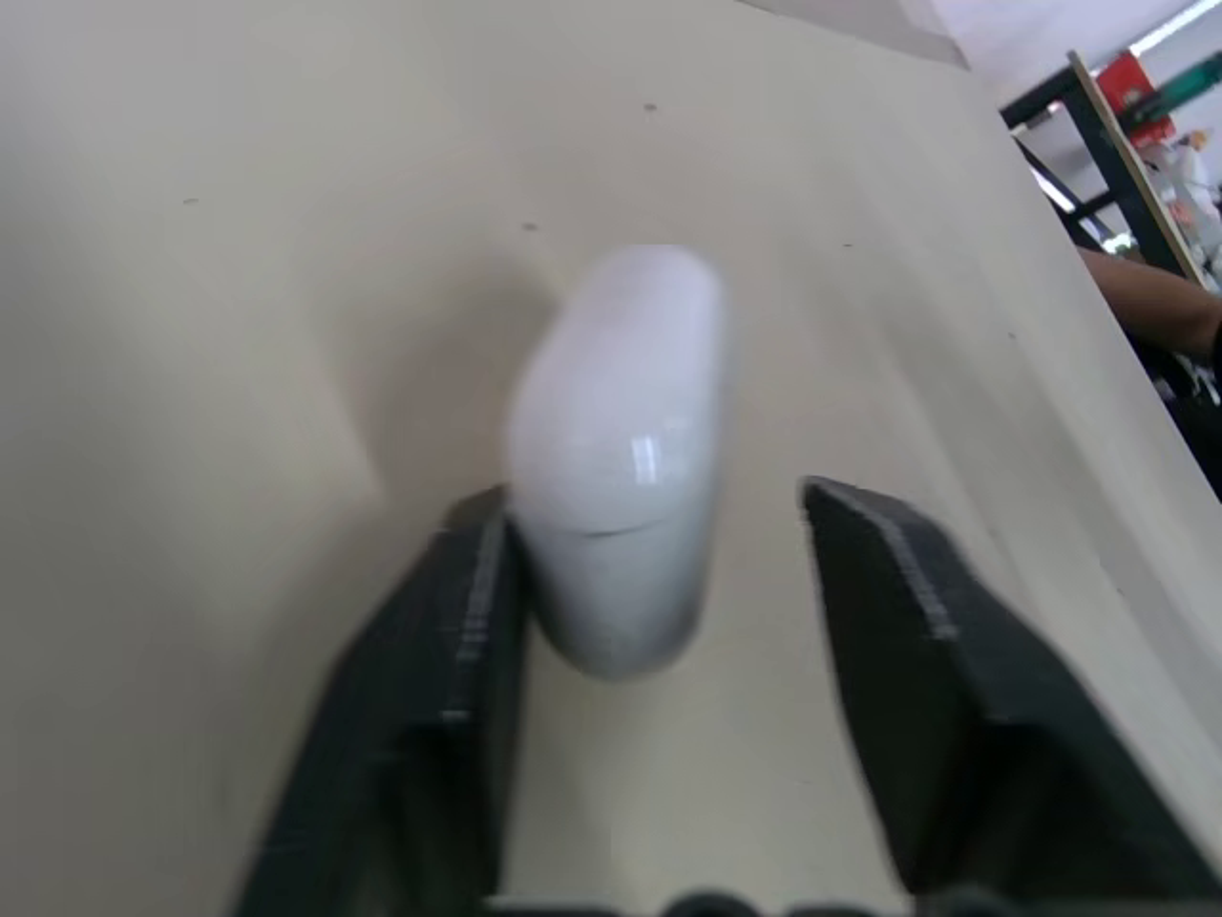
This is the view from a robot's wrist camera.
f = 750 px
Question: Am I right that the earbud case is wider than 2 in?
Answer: no

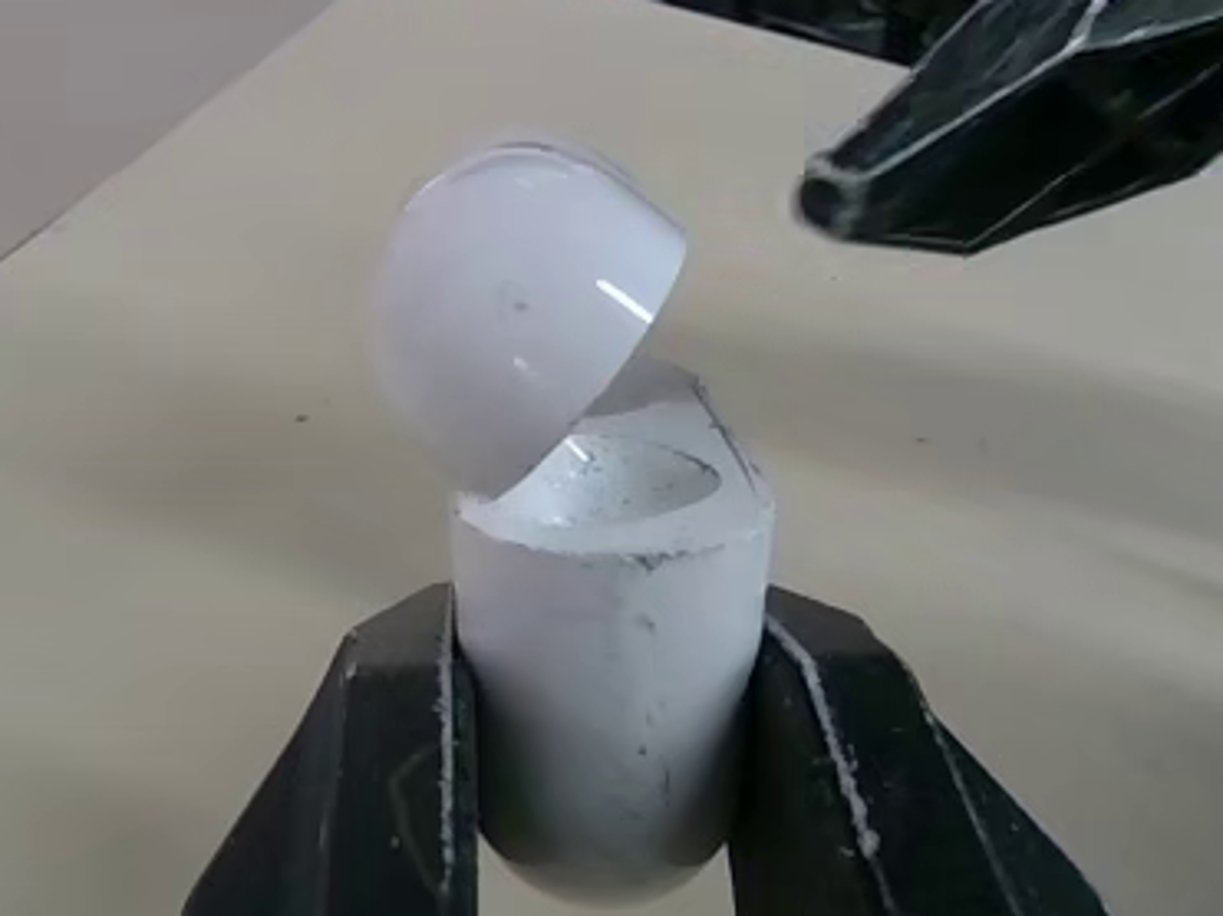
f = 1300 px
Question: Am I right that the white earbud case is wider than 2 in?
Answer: no

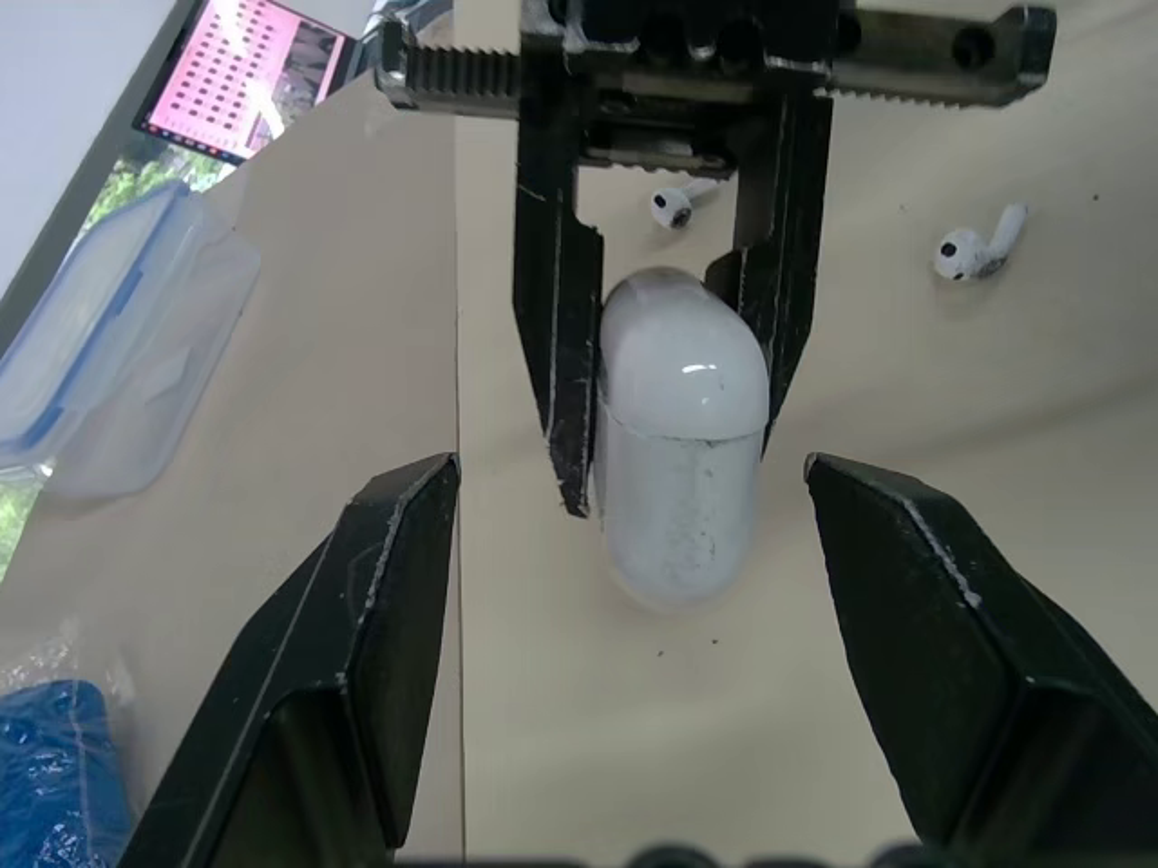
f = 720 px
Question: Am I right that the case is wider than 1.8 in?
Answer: no

